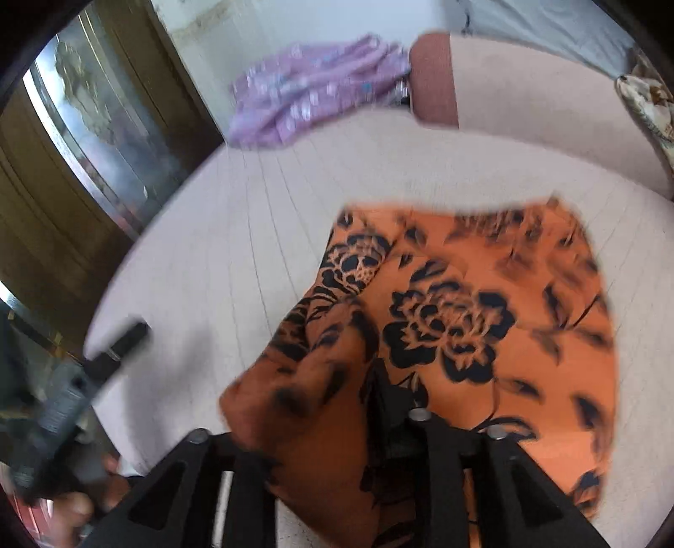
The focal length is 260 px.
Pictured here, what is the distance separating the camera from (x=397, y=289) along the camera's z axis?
161mm

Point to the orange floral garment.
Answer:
(476, 321)

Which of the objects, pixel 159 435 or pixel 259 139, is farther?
pixel 259 139

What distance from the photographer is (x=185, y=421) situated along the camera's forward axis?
25.2 cm

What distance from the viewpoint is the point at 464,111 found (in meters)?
0.35

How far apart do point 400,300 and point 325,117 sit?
485 millimetres

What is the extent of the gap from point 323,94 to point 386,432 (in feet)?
1.96

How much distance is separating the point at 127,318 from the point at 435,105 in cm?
74.1

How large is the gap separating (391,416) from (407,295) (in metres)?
0.09

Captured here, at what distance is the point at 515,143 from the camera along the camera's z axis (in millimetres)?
326

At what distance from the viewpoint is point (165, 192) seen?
0.81 m

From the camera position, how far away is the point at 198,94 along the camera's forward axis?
707 mm

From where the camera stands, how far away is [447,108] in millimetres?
367

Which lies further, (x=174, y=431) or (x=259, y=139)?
(x=259, y=139)

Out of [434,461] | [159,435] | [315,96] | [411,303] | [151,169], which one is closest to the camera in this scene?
[434,461]

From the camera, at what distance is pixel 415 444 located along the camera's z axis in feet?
0.22

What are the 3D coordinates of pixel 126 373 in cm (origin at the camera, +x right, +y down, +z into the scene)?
(-36.4, 13.2, 31.6)

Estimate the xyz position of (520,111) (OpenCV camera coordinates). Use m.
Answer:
(0.327, -0.333, 0.293)
